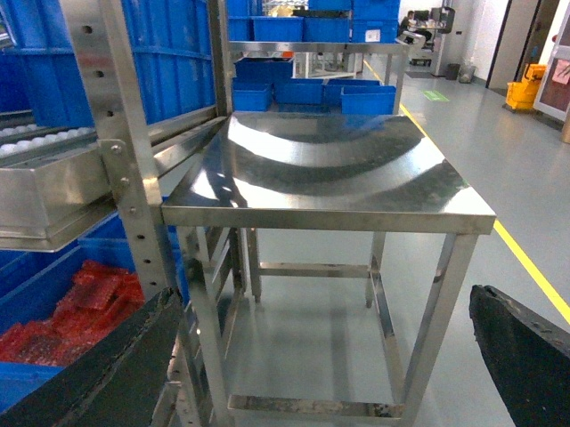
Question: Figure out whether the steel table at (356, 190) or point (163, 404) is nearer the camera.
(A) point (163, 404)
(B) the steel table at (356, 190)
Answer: (B)

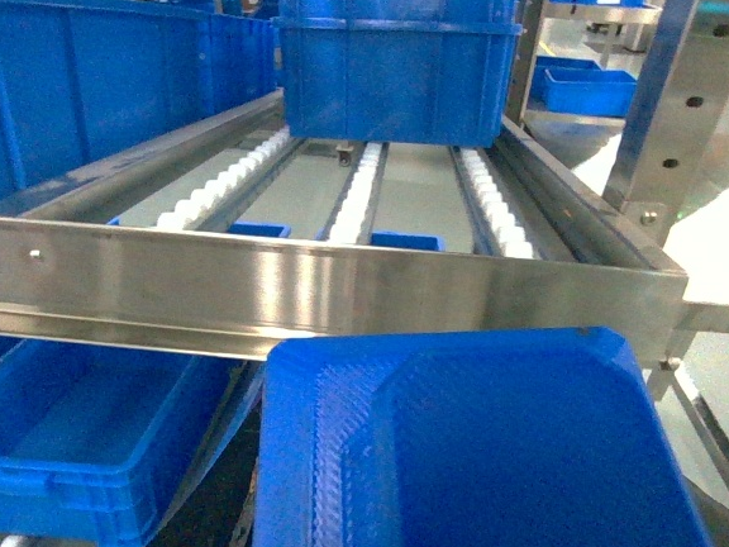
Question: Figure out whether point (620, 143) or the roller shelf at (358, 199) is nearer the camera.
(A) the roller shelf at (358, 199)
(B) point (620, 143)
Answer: (B)

